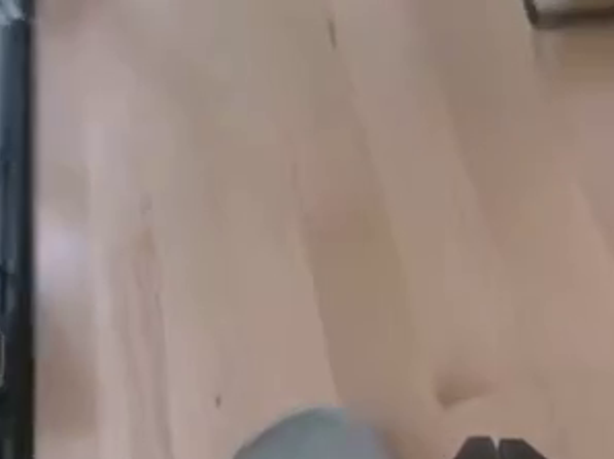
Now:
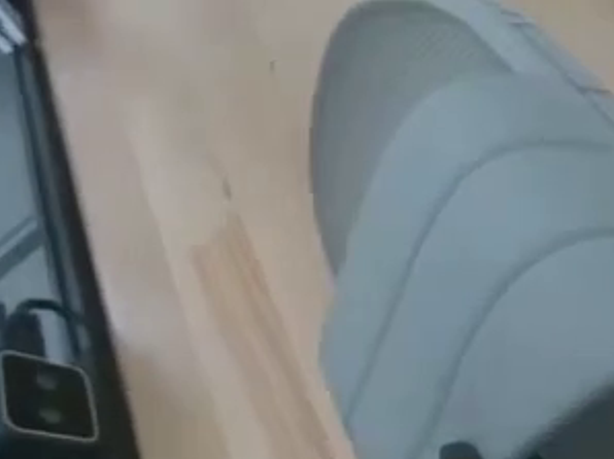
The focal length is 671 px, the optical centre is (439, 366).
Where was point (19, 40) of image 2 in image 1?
[14, 15]
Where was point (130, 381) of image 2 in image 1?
[40, 346]
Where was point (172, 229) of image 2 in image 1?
[101, 226]
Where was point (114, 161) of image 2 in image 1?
[70, 151]
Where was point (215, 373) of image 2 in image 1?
[105, 356]
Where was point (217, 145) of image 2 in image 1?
[153, 163]
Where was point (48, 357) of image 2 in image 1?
out of view
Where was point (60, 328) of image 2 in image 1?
out of view
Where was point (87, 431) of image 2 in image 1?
out of view
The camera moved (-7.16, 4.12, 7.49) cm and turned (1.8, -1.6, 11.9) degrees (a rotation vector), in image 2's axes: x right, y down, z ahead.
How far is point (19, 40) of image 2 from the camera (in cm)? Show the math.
In image 1: (14, 15)
Lens distortion: too large to triangulate
Depth by eye ≈ 46.9 cm
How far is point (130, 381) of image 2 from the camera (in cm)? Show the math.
In image 1: (40, 346)
Lens distortion: small
Without the rotation = (40, 346) rotated by (-1.8, 1.6, -11.9) degrees = (71, 447)
Shift in y = 447 - 381 = 66 px
Pixels from centre = 447 - 366 = 81 px
Depth = (focal length * move down - pixels from centre * move ahead) / shift = (671 * 4.12 - 81 * 7.49) / 66 = (2764.52 - 606.69) / 66 = 2157.83 / 66 = 32.7 cm
